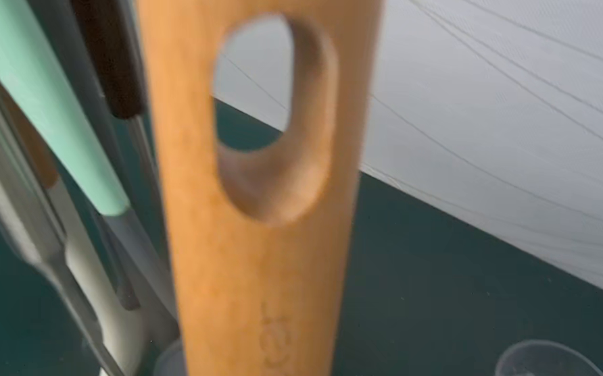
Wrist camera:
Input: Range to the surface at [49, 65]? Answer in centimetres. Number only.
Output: 12.9
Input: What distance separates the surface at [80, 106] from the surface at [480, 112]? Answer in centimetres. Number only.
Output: 47.1
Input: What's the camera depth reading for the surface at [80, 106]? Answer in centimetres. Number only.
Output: 14.1
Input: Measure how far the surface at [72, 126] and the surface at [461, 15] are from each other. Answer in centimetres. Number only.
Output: 44.1
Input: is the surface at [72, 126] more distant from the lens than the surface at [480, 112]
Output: no
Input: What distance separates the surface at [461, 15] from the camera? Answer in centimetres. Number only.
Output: 49.5
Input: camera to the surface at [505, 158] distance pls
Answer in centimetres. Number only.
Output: 54.1
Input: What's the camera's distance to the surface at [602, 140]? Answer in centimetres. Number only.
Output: 47.3
